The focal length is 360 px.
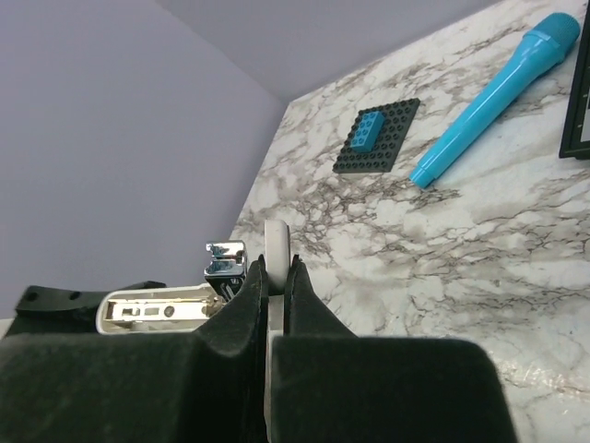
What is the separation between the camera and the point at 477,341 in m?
0.335

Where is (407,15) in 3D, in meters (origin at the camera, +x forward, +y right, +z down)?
(0.611, 0.188, -0.355)

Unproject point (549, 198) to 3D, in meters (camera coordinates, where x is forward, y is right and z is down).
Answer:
(0.345, 0.243, -0.024)

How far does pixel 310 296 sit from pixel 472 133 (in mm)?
401

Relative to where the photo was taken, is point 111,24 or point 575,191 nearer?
point 575,191

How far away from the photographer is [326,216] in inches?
23.63

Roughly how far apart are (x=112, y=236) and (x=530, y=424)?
732 mm

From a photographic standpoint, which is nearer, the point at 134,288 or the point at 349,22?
the point at 134,288

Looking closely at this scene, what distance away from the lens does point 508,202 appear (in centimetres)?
37.5

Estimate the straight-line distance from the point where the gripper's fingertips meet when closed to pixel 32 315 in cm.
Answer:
22.8

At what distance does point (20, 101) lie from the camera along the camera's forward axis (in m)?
0.650

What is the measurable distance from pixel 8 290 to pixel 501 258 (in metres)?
0.771

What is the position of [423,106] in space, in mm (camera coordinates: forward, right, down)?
(547, 191, -177)

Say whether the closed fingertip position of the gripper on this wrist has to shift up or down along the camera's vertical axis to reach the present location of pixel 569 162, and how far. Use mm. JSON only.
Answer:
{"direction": "up", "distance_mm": 78}

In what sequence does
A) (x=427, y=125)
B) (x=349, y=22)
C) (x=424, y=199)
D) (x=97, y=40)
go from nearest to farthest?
(x=424, y=199), (x=427, y=125), (x=349, y=22), (x=97, y=40)

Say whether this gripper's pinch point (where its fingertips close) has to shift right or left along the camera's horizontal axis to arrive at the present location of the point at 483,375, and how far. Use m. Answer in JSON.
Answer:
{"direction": "right", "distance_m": 0.023}

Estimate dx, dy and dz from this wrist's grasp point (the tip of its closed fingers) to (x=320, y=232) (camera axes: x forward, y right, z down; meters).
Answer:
(0.444, 0.043, -0.006)

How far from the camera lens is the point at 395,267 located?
446mm

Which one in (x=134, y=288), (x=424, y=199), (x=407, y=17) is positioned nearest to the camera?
(x=134, y=288)

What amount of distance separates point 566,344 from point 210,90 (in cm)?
82.8

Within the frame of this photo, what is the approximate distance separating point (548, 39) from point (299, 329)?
456 millimetres

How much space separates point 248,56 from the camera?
0.862 metres

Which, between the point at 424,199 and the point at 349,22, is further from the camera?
the point at 349,22

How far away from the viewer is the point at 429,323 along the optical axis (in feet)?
1.243

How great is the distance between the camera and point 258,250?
0.718 metres

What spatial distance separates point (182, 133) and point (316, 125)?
0.307 m

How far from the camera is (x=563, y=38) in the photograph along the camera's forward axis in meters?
0.378
